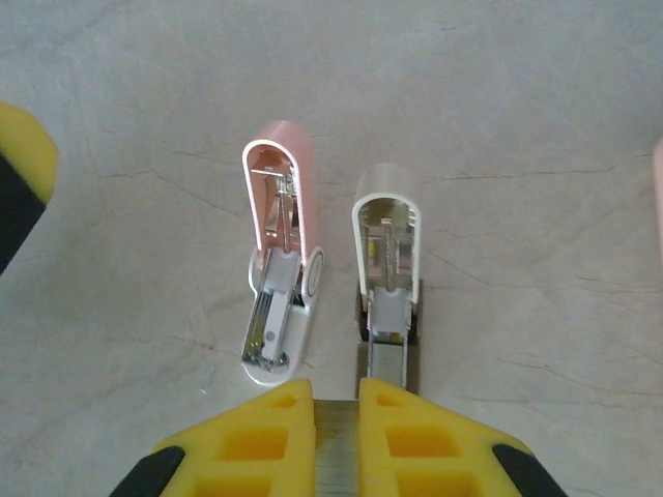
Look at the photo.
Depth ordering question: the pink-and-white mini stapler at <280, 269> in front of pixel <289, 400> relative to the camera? No.
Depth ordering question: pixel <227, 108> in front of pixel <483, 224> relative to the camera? No.
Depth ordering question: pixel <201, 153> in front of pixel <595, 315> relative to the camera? No.
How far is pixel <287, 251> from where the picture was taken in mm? Estimated at 177 mm.
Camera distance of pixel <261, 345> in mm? The camera is 177 mm from pixel <261, 345>.
